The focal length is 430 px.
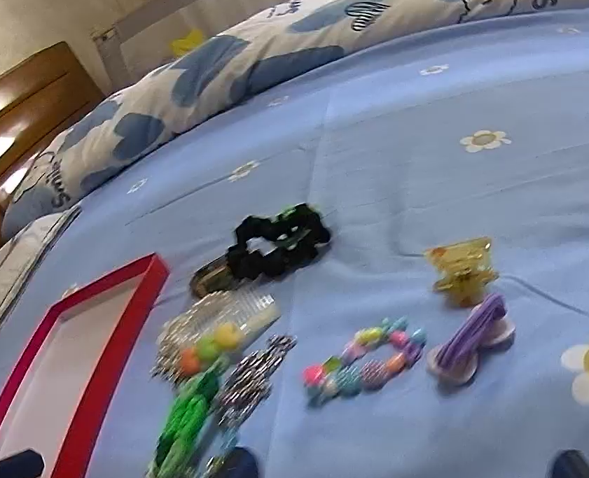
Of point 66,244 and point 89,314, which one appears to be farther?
point 66,244

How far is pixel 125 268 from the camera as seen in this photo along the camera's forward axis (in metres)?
0.485

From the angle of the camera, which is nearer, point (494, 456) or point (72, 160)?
point (494, 456)

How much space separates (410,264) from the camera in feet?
0.951

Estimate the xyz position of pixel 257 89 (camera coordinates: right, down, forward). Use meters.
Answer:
(-0.100, -0.351, 0.969)

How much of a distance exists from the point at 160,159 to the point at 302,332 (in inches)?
29.73

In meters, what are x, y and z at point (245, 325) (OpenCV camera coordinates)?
(-0.036, 0.060, 0.301)

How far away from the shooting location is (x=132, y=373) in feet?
1.129

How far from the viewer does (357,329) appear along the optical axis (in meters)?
0.259

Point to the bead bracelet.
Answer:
(365, 368)

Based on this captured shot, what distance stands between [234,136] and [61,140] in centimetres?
73.0

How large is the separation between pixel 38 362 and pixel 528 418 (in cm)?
54.3

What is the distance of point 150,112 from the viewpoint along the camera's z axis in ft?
3.283

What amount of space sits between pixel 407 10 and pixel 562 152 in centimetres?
66.4

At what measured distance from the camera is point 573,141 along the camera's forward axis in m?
0.336

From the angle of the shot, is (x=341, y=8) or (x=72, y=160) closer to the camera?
(x=341, y=8)

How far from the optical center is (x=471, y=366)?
7.51 inches

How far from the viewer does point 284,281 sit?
1.128 ft
